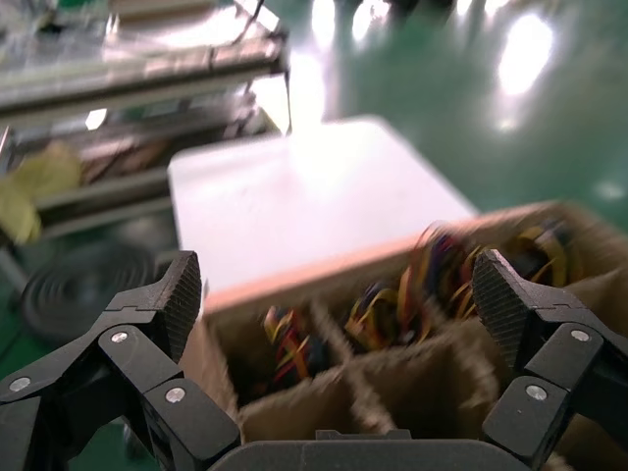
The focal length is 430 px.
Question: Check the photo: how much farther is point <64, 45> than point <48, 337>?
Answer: Around 41.4 cm.

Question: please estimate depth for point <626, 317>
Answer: Around 37.8 cm.

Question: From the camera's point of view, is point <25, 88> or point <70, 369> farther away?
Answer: Point <25, 88>.

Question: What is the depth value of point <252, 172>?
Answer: Around 102.8 cm.

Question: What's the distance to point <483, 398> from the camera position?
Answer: Around 32.9 cm.

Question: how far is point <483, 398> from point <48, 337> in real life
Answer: Around 95.5 cm.

